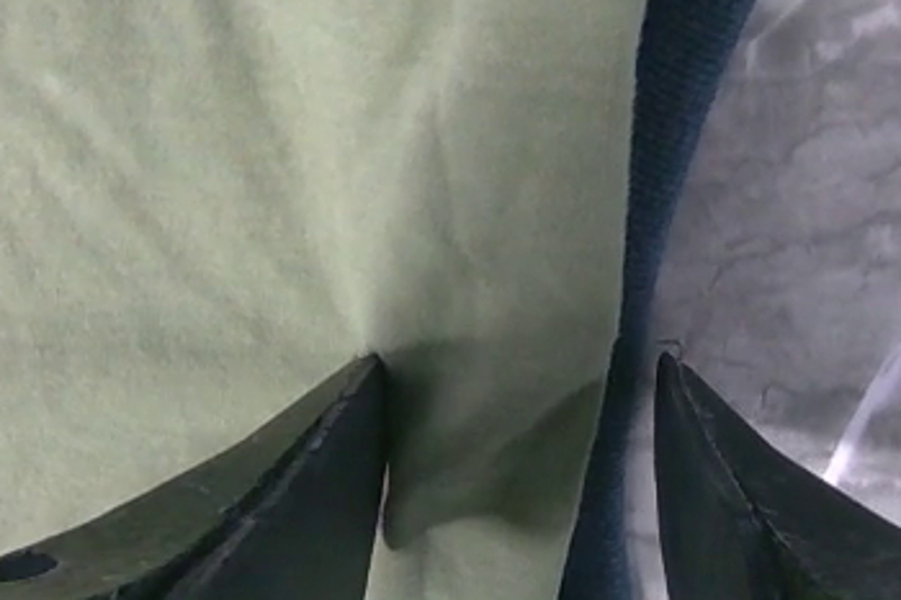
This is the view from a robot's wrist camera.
(1) If the hand keeps moving straight where it points, how far until the fingertips are level with the cloth at (181, 1)? Report lengths in centimetres. Digits only.
Solution: 4.8
(2) How big is the sideways gap from the hand to the cloth at (181, 1), and which way? Report lengths in centimetres. Digits only. Use signs: + is left.
Solution: +5.2
